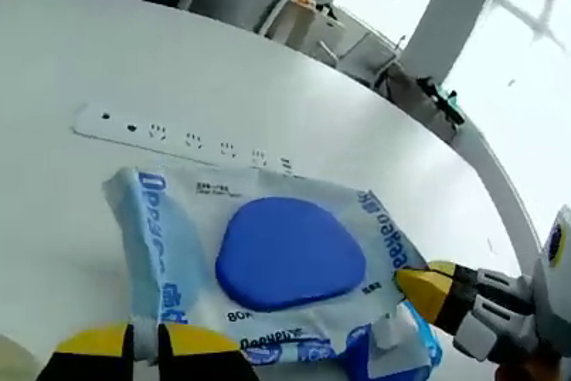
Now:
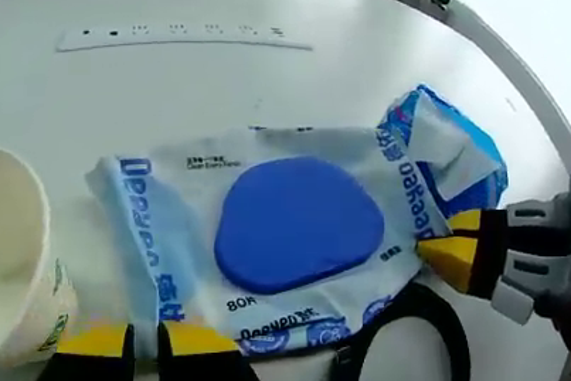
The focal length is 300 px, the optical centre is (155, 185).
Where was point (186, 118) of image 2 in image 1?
hidden
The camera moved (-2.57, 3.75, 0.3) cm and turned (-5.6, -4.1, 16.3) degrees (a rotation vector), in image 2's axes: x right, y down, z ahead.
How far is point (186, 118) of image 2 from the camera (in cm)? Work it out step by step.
In image 1: hidden, so can't triangulate
Depth ≈ 22.1 cm
